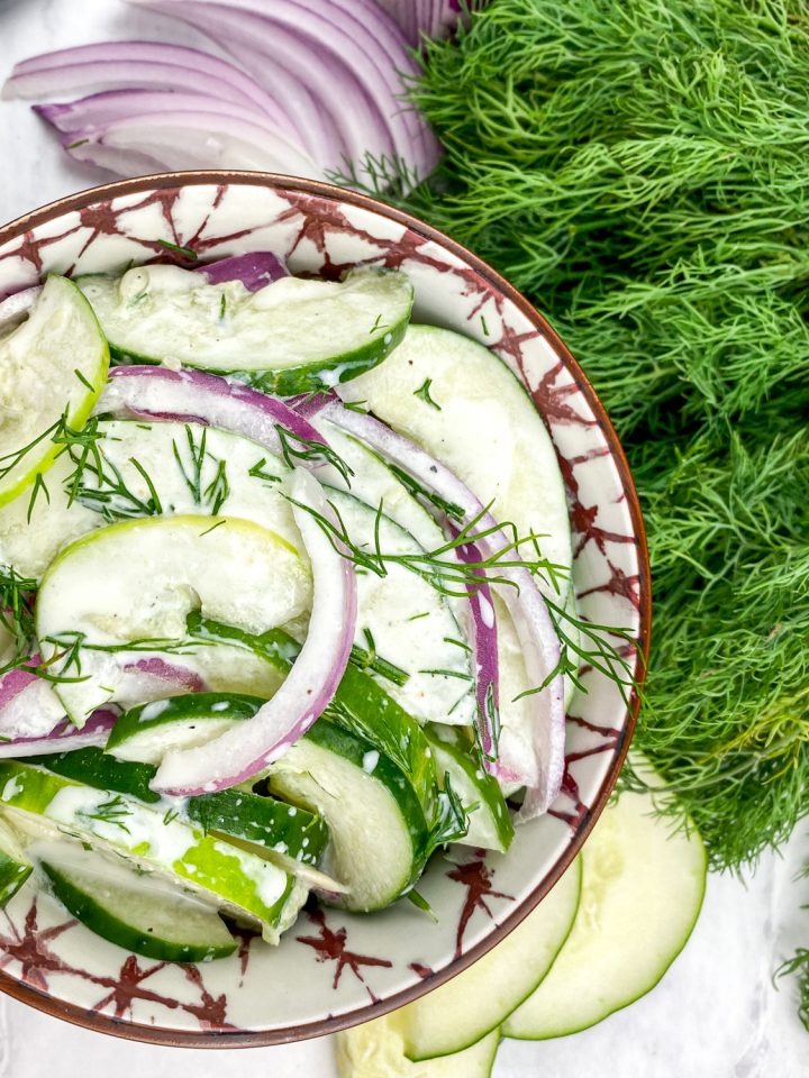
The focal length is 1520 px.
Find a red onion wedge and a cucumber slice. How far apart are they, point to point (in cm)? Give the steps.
Red onion wedge: pixel (514, 595), depth ≈ 24.4 cm
Cucumber slice: pixel (255, 325), depth ≈ 23.8 cm
Gap across the image ≈ 5.9 cm
Depth gap = 24.4 - 23.8 = 0.6 cm
Total distance = sqrt(gap across the image^2 + depth gap^2) = sqrt(5.9^2 + 0.6^2) = 5.9 cm
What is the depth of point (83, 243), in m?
0.236
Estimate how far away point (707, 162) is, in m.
0.262
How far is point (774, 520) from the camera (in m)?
0.281
